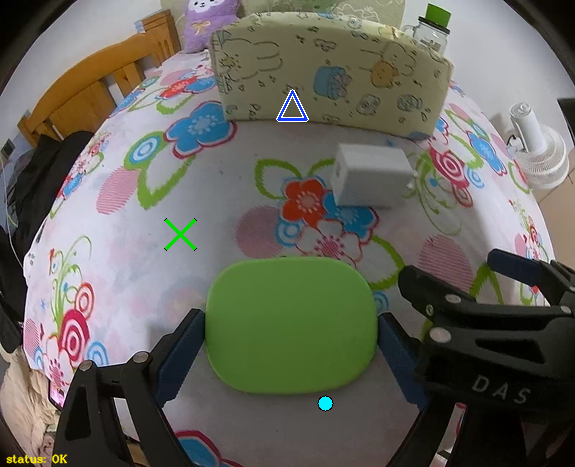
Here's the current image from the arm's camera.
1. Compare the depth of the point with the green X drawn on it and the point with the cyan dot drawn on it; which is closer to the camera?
point with the cyan dot drawn on it
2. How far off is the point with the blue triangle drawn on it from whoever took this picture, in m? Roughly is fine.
0.16
